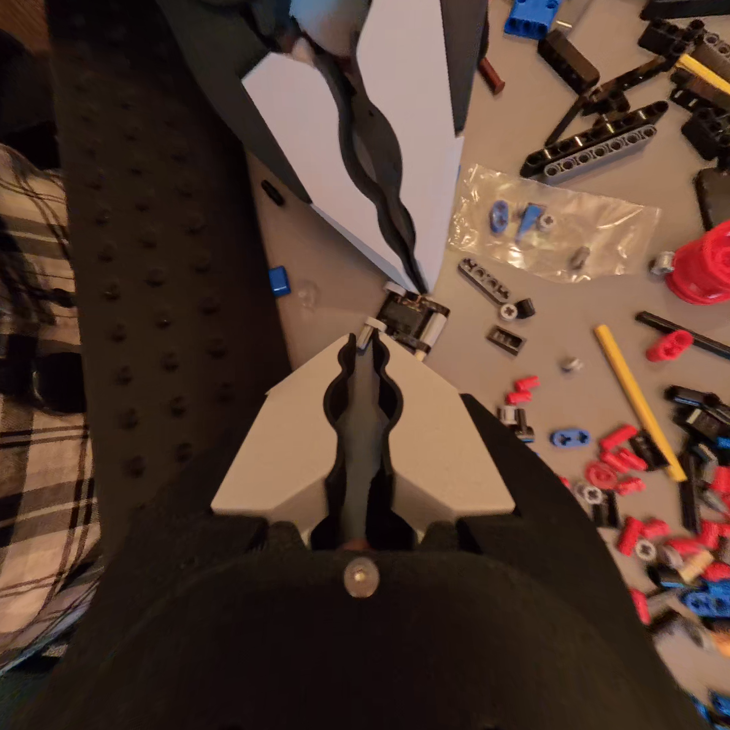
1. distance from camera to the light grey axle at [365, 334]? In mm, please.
154 mm
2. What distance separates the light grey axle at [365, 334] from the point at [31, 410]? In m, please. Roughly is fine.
0.16 m
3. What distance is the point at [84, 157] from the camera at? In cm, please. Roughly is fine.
17 cm
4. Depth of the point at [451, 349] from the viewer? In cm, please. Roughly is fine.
15 cm
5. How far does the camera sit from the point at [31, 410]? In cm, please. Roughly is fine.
14 cm
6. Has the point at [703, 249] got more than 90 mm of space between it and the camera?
yes
